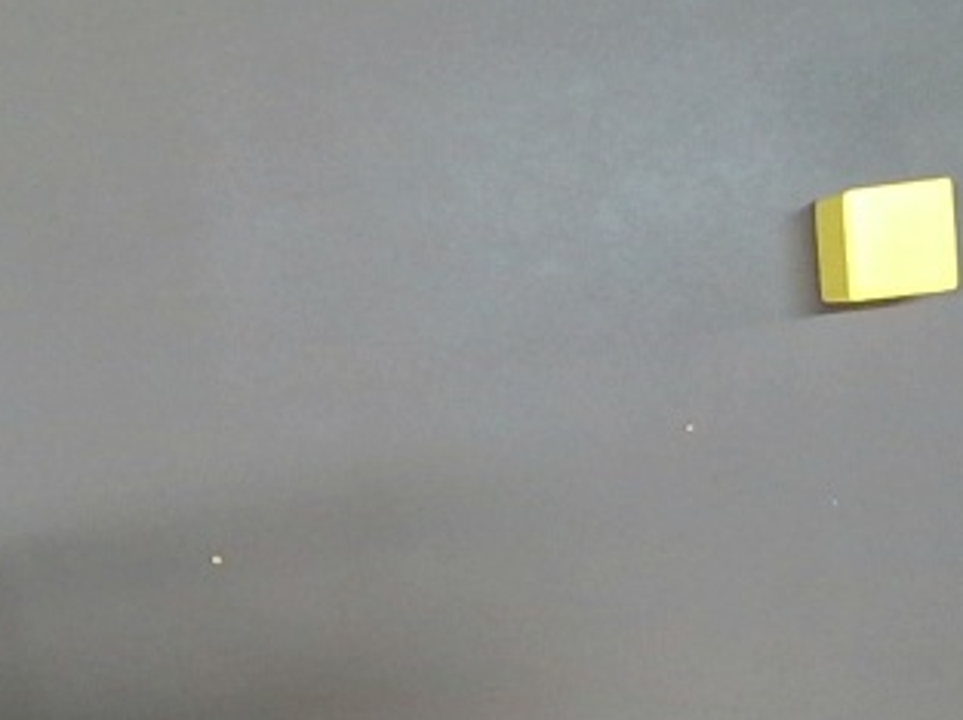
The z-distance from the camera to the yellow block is 529 millimetres.
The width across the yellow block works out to 58 millimetres.
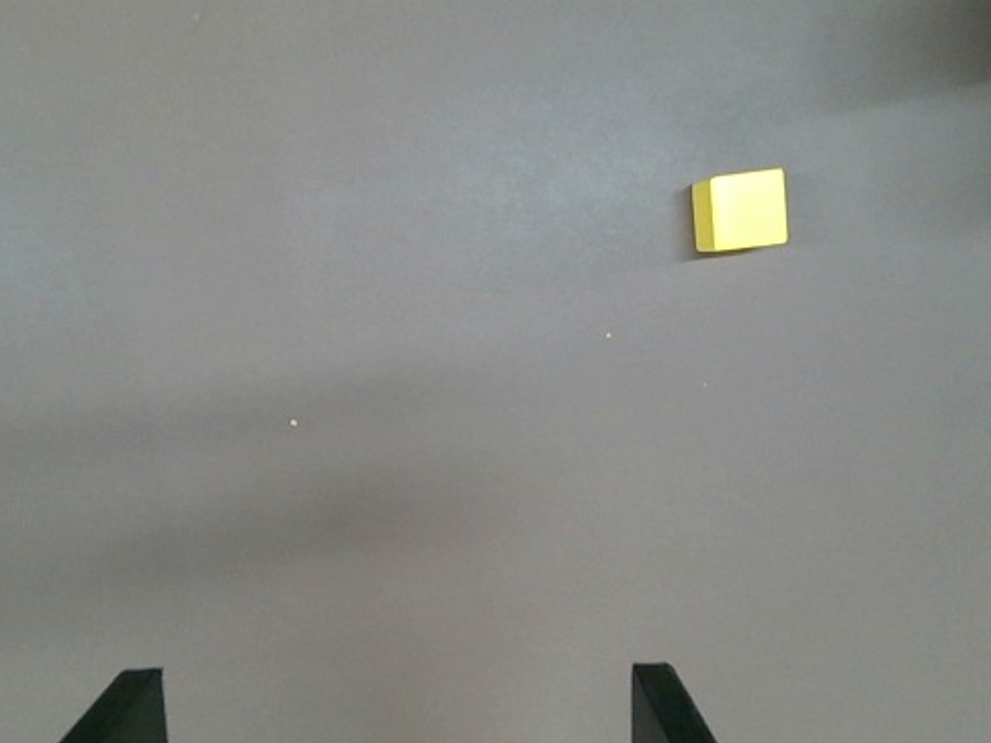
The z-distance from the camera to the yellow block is 529 millimetres.
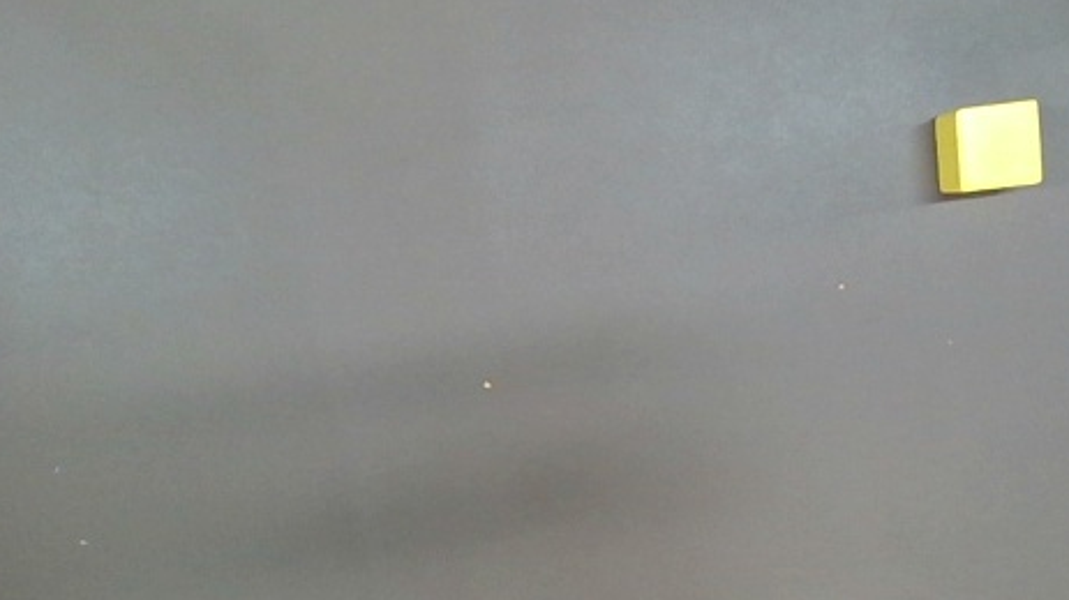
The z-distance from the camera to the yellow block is 531 millimetres.
